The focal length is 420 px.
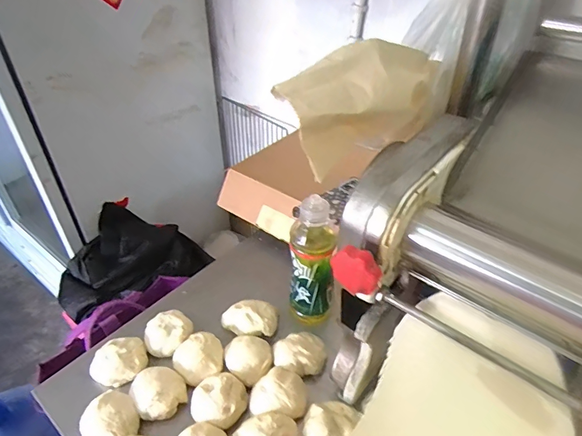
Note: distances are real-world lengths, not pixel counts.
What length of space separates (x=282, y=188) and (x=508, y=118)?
1.855ft

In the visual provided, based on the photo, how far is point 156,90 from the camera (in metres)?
1.17

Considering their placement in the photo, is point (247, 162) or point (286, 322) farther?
point (247, 162)

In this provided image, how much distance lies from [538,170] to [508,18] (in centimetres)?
27.7

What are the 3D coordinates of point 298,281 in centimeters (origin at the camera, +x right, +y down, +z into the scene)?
(1.1, 9.8, 64.9)

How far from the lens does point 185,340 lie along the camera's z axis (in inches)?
25.01

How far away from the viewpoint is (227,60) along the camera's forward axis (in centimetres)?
125.3

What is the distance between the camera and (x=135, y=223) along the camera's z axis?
114.7 cm

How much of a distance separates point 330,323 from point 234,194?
374 mm

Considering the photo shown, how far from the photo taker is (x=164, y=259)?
1.10m

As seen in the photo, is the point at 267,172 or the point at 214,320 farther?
the point at 267,172

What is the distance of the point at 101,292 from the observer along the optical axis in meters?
1.04

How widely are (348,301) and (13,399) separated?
37.31 inches

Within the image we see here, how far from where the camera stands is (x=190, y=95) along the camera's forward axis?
1.26 metres

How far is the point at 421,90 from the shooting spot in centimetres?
47.0

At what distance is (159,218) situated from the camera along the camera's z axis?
133.3cm

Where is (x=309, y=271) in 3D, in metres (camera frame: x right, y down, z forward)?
(0.028, 0.080, 0.629)

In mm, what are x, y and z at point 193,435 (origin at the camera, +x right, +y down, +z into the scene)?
(-121, 269, 524)

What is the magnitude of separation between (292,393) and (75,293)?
0.74 meters

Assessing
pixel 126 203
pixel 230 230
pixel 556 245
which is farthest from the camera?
pixel 230 230

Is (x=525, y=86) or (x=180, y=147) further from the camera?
(x=180, y=147)

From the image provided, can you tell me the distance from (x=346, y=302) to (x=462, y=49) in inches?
12.94

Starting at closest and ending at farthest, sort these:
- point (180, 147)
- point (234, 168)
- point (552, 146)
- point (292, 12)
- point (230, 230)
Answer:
1. point (552, 146)
2. point (234, 168)
3. point (292, 12)
4. point (180, 147)
5. point (230, 230)
